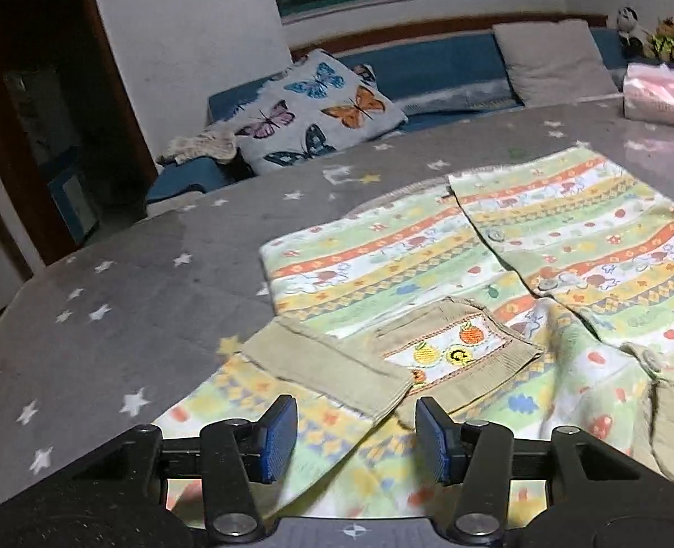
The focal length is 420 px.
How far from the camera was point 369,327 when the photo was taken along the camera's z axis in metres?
0.237

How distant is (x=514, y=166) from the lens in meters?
0.378

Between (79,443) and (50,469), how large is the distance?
0.099 ft

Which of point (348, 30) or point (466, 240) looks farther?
point (348, 30)

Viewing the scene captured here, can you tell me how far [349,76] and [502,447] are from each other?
1659 millimetres

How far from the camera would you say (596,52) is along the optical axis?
1.611m

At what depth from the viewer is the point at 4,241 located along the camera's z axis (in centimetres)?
178.7

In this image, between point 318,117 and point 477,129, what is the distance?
1040 millimetres

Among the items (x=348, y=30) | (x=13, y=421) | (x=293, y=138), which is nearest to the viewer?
(x=13, y=421)

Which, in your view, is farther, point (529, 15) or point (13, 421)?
point (529, 15)

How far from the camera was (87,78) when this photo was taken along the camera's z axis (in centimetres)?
289.2

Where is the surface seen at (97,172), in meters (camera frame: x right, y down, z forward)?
(-2.107, -0.923, 3.135)

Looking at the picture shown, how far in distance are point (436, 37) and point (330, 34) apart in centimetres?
65.6

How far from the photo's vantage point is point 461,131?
0.504 m

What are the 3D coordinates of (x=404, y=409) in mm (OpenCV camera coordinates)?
(31, 61, 179)

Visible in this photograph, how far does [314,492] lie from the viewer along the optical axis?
0.153 meters

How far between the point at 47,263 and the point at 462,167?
2356mm

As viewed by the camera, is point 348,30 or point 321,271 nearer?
point 321,271

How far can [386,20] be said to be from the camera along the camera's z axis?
2.105 metres

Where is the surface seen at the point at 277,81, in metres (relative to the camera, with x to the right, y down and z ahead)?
(-0.247, -0.783, 1.537)

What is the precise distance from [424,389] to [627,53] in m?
2.596

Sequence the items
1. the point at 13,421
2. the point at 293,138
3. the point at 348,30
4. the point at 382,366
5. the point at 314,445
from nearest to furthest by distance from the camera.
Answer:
the point at 314,445 < the point at 382,366 < the point at 13,421 < the point at 293,138 < the point at 348,30

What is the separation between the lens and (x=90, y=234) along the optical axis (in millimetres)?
2871
